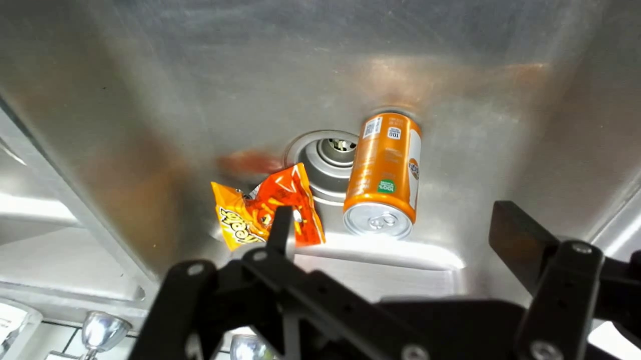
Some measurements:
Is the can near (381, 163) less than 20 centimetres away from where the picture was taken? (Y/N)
N
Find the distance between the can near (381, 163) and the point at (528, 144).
12.2 centimetres
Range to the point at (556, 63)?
25.2 centimetres
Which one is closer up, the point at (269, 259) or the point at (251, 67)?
the point at (269, 259)
